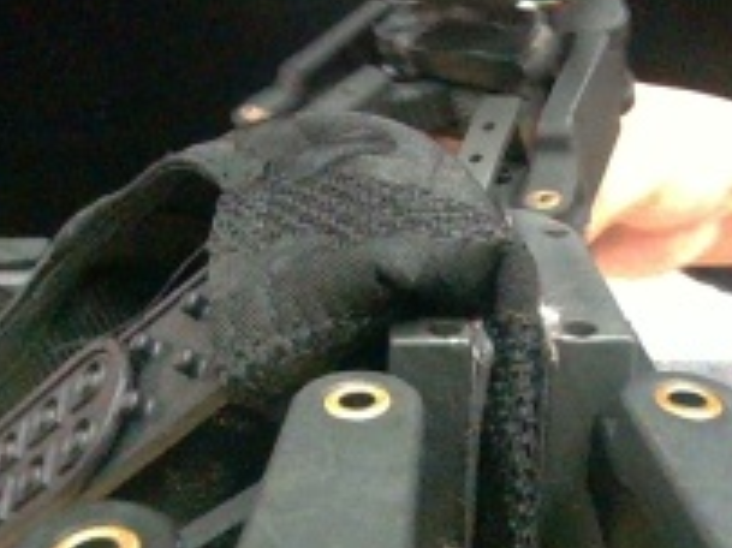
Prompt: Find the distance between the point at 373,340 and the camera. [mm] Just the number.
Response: 87

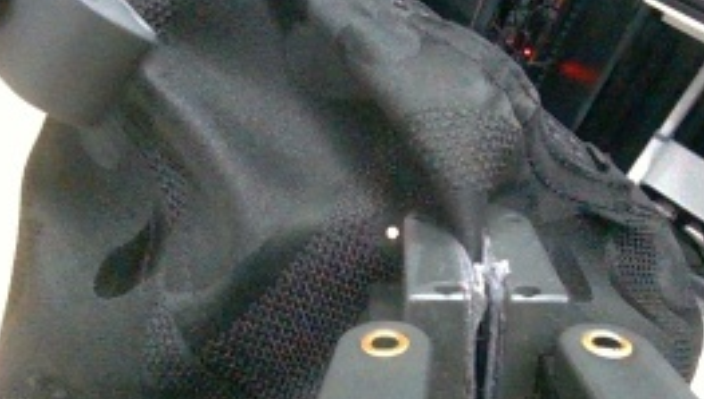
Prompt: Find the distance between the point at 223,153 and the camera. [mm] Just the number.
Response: 122

